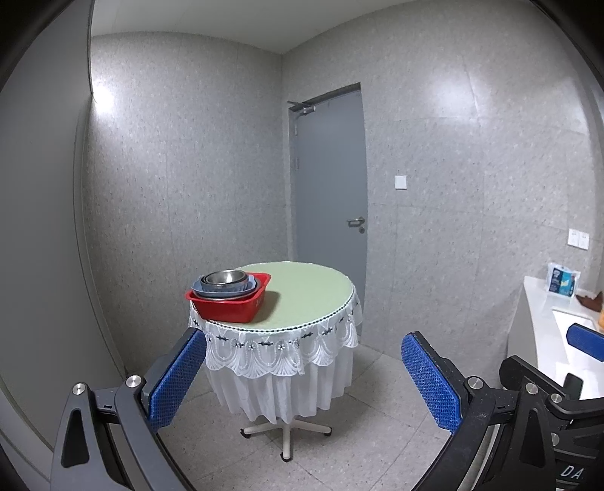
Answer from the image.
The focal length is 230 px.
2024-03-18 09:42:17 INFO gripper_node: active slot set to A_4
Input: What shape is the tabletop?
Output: It's round.
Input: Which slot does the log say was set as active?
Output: The log says the active slot was set to A_4.
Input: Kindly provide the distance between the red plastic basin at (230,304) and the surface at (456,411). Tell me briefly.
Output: Approximately 20.3 inches.
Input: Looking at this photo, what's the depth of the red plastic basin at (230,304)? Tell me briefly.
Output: Maybe 20.4 inches.
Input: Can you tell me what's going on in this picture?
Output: A robot's gripper arms with blue pads reach into a grey-walled room where a cloth-covered table holds a stack of bowls in a red basin, with a closed door behind it.
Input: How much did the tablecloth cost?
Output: The photo can't tell me that.
